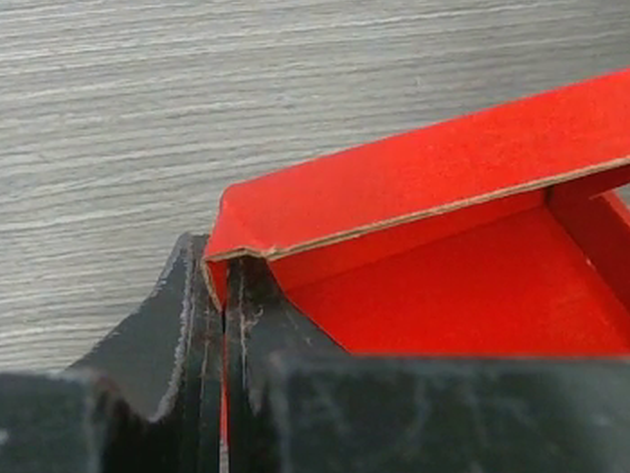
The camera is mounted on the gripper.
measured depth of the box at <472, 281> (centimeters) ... 21.7
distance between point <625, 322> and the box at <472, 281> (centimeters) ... 4.3
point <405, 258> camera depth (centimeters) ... 21.9
